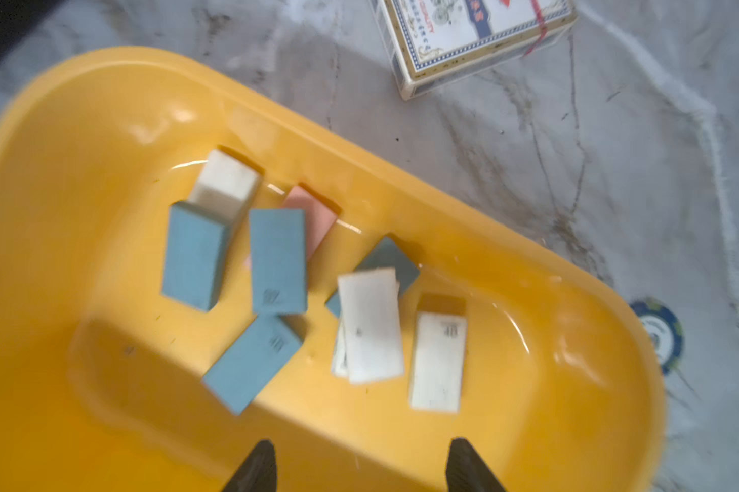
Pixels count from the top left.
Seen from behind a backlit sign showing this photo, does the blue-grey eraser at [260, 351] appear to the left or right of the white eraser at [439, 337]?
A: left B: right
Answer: B
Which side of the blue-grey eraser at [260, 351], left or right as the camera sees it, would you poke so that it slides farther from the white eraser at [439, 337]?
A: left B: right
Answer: B
